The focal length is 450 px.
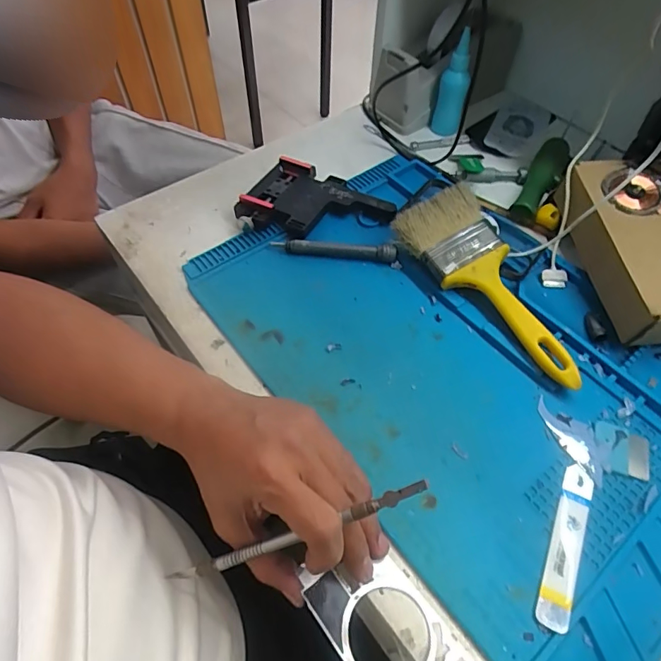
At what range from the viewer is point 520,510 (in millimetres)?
334

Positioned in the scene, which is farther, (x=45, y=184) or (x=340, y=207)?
(x=45, y=184)

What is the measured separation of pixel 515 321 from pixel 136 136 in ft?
2.709

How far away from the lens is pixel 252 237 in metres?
0.494

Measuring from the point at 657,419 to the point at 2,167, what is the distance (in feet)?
2.981

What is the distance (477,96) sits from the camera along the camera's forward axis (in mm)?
640

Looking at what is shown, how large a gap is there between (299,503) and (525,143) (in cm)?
52.7

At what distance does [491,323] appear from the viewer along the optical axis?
16.58 inches

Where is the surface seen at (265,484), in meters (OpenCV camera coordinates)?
(-0.037, 0.088, 0.260)

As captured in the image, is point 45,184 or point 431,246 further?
point 45,184

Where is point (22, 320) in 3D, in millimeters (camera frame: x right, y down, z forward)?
(-235, -7, 346)

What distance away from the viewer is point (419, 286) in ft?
1.475

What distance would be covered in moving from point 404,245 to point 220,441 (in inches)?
10.21

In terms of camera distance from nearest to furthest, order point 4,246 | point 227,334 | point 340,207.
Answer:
point 227,334 → point 340,207 → point 4,246

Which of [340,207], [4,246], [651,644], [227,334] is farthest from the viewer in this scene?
[4,246]

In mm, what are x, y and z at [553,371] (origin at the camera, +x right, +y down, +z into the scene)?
(187, 35, 382)

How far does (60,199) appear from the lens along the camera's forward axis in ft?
2.319

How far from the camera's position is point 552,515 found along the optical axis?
0.334m

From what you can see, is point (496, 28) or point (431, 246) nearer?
point (431, 246)

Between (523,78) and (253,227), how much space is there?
443 millimetres

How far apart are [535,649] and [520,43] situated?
0.672m

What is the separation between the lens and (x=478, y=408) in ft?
1.256

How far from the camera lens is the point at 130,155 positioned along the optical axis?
2.918ft
